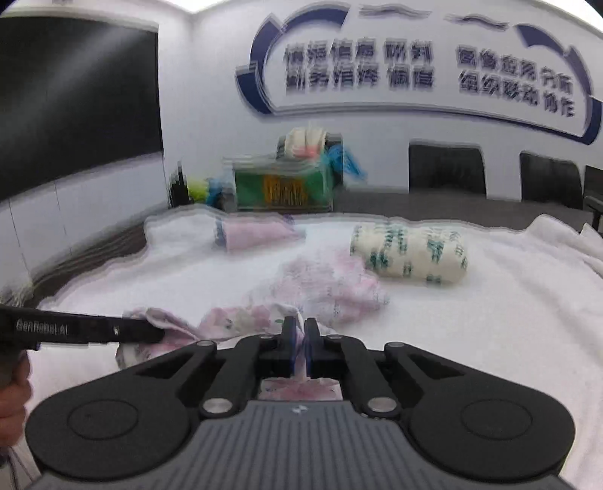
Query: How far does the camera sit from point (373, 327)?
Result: Around 9.2 in
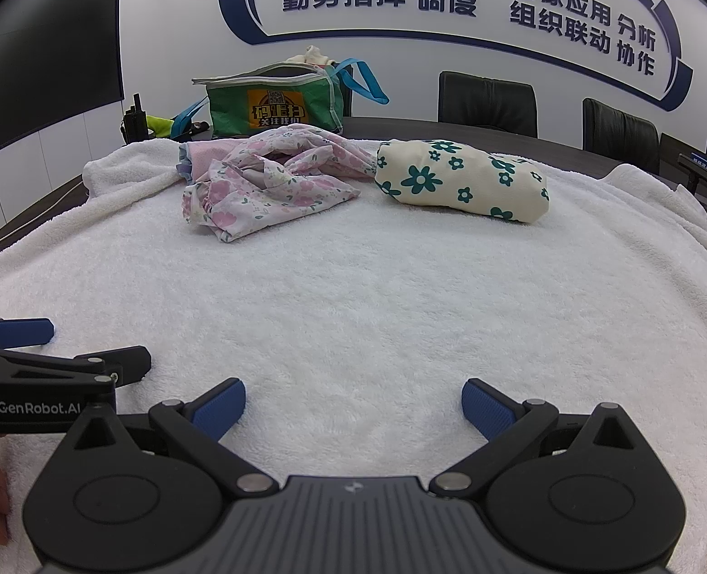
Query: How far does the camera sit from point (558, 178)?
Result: Around 17.2 in
